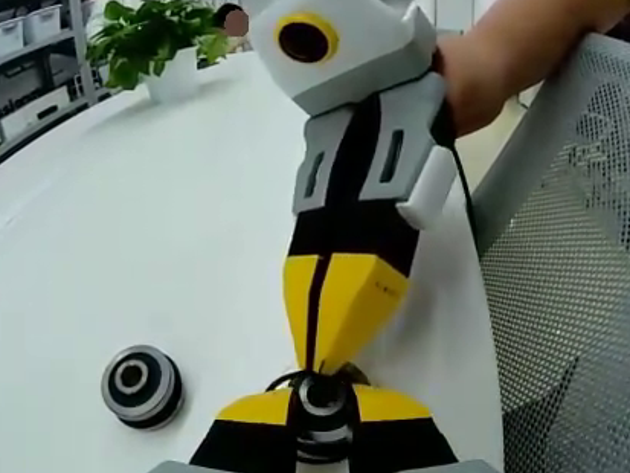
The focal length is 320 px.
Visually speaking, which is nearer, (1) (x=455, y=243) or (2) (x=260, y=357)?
(2) (x=260, y=357)

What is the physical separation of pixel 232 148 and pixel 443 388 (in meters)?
0.346

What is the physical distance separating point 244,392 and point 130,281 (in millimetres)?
126

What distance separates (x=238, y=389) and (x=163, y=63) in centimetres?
74.8

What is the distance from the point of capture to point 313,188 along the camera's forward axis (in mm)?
152

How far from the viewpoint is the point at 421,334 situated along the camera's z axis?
16.0 cm

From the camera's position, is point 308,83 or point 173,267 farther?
point 173,267

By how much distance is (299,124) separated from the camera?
43.3cm

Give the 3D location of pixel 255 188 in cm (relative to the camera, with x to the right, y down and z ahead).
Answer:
(-5.5, -4.5, 29.5)

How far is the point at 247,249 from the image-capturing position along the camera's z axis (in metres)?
0.225

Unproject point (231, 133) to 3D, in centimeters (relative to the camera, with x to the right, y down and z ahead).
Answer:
(-11.9, -14.5, 42.9)

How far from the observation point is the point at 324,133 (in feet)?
0.519

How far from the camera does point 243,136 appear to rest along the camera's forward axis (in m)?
0.410

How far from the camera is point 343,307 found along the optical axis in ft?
0.367

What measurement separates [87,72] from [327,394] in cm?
271.6

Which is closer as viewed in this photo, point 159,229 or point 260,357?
point 260,357

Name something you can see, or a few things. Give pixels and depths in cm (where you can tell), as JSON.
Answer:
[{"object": "rubber ring", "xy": [290, 379]}, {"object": "small metal wheel", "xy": [321, 434], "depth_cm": 11.0}]

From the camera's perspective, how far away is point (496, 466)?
97 millimetres
